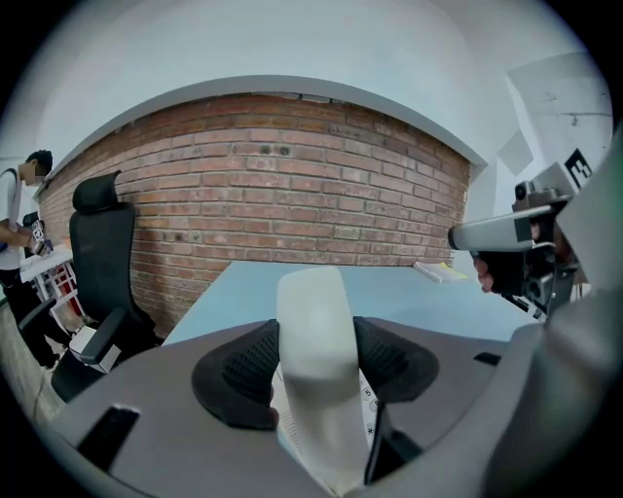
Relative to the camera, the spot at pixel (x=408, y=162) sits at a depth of 55.4 centimeters.
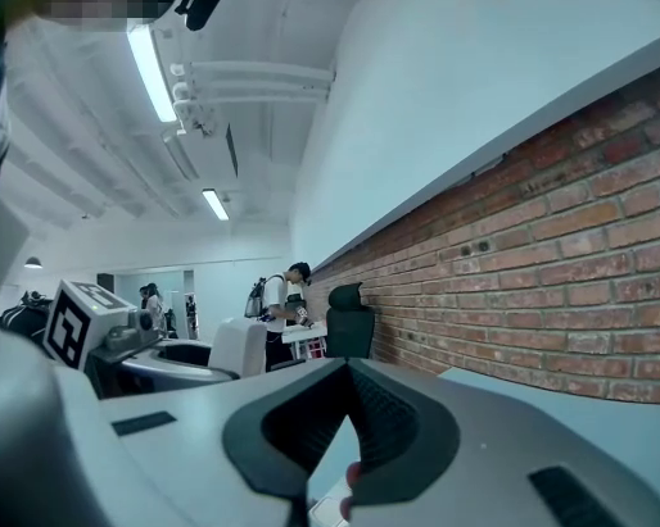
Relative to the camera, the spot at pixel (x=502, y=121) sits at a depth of 28.1 centimeters.
